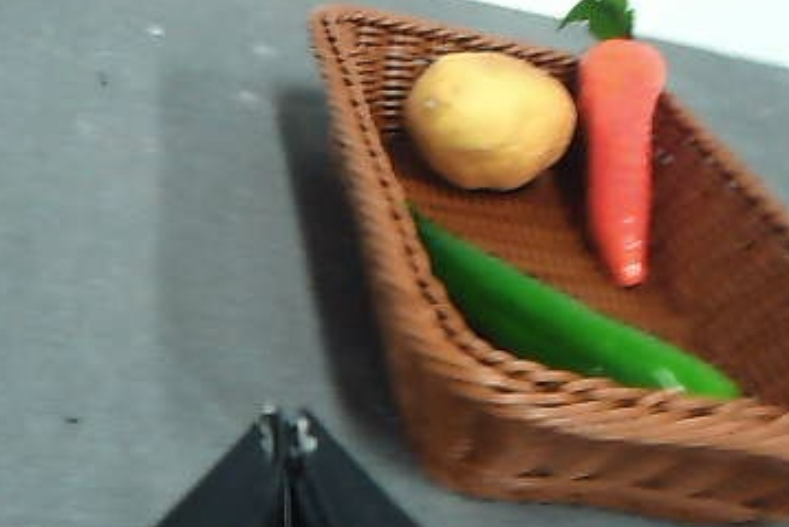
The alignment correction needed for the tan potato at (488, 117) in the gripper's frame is 8.8 cm right and 3.0 cm down.
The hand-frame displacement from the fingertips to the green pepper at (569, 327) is 9.6 cm right, 7.4 cm down and 19.3 cm forward.
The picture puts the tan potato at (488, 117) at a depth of 43.7 cm.
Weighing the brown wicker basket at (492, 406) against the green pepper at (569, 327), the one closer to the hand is the brown wicker basket.
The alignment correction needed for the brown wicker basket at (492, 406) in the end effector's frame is 5.4 cm right and 6.0 cm down.
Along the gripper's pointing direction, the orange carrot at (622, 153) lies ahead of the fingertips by 33.1 cm.
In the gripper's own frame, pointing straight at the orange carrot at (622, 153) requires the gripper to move down.
